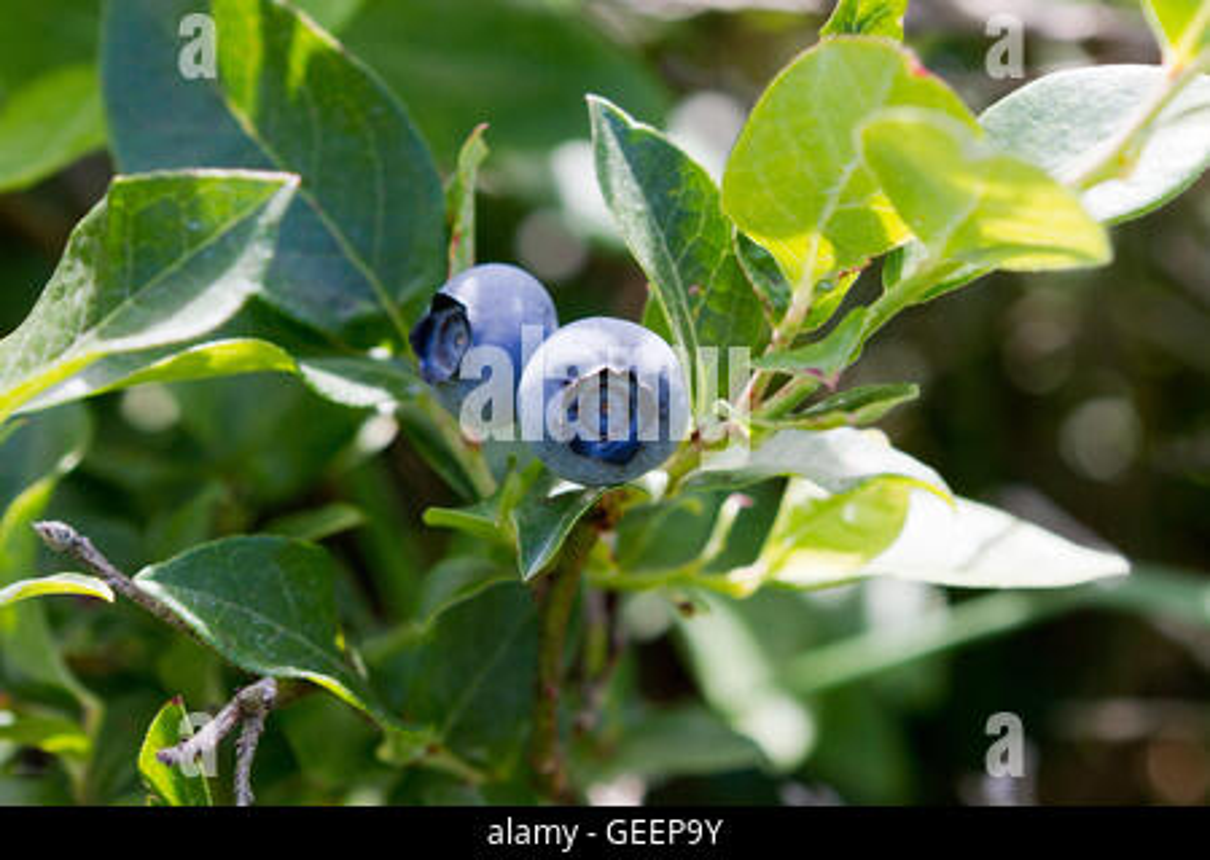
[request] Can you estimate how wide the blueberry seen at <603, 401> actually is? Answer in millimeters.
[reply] My estimate is 13 millimeters.
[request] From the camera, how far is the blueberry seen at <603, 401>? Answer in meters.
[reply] The depth is 0.154 meters.
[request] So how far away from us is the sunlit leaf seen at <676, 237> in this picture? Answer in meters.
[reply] Approximately 0.168 meters.
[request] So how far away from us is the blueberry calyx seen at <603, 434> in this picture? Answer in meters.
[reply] The depth is 0.155 meters.
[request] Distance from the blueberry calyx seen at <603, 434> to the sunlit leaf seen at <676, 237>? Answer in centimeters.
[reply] Roughly 2.1 centimeters.
